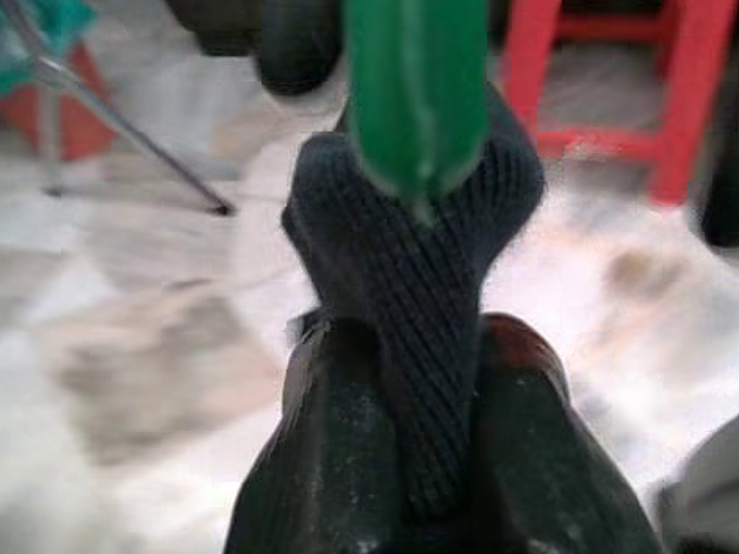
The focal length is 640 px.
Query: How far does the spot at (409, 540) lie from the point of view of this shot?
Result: I'd say 6.2 centimetres.
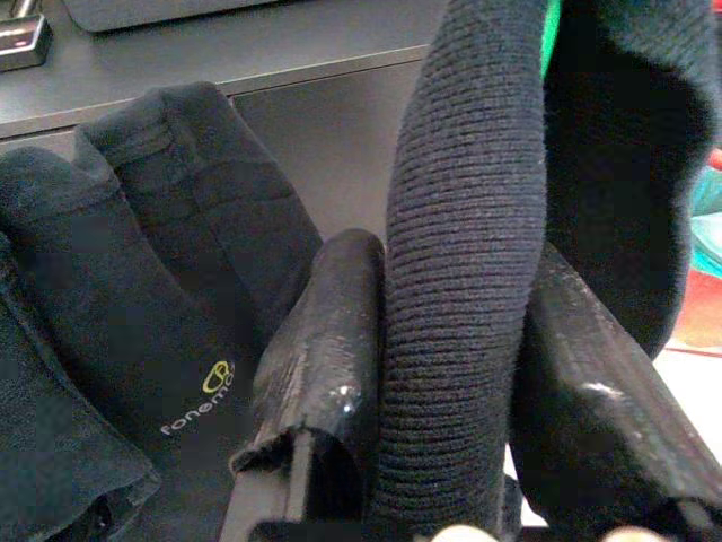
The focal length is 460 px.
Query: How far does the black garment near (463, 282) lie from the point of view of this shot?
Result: I'd say 5.7 centimetres.
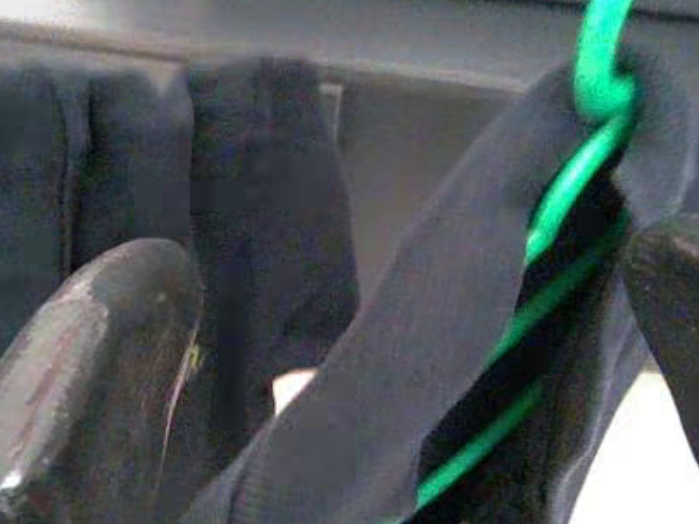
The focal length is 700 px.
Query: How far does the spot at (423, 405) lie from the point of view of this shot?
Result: I'd say 10.4 centimetres.
